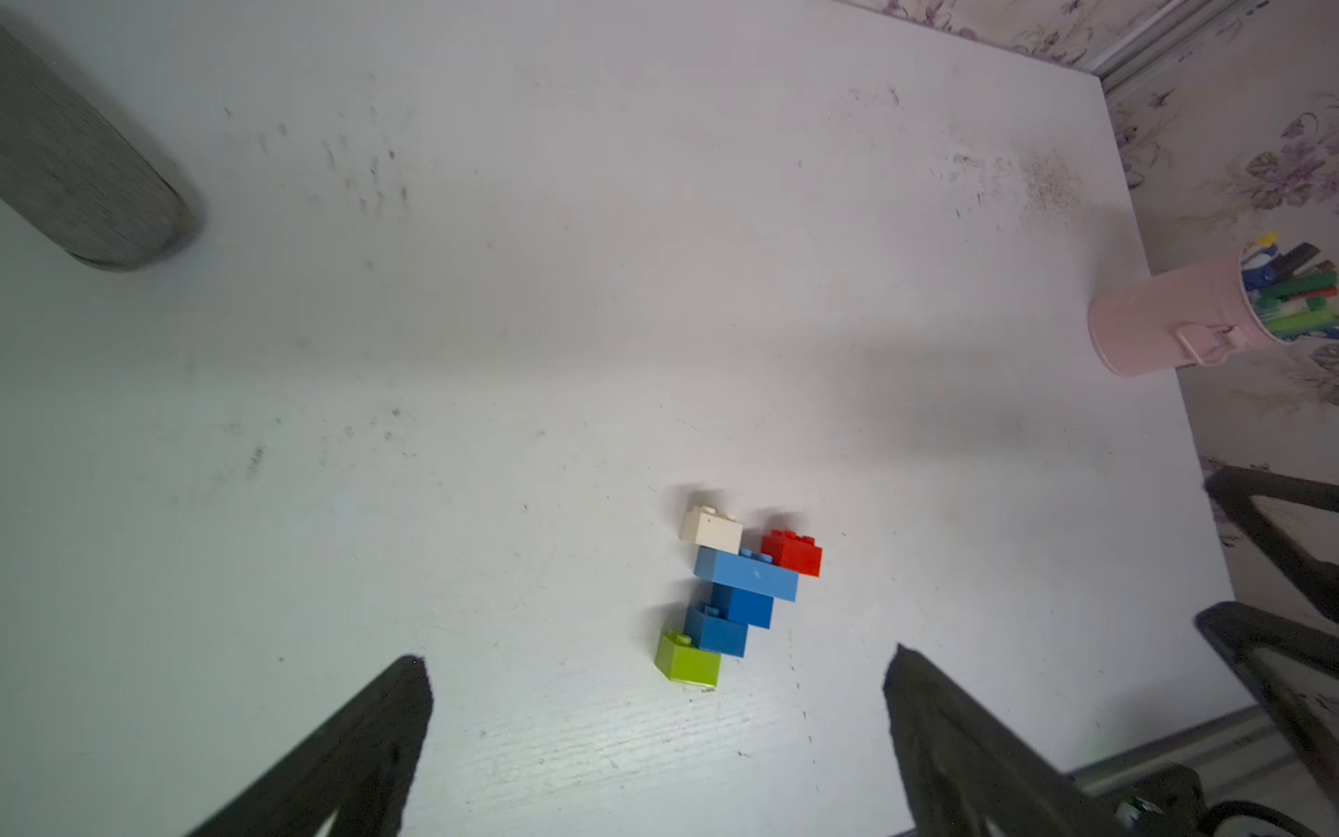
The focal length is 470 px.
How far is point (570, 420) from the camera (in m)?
0.324
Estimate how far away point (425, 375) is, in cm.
30.3
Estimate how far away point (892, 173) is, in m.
0.462
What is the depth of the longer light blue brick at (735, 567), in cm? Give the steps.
Physical size ≈ 7.0 cm
Opposite edges: (697, 558), (797, 583)
Size in the image = sqrt((797 - 697)^2 + (583 - 558)^2) = 103 px
Distance from the camera = focal length * physical size / size in the image = 470 * 7.0 / 103 = 31.9 cm
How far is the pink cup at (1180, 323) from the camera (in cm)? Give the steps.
Physical size ≈ 8.9 cm
Opposite edges: (1164, 273), (1194, 364)
Size in the image = sqrt((1194 - 1164)^2 + (364 - 273)^2) = 96 px
Distance from the camera = focal length * physical size / size in the image = 470 * 8.9 / 96 = 43.6 cm
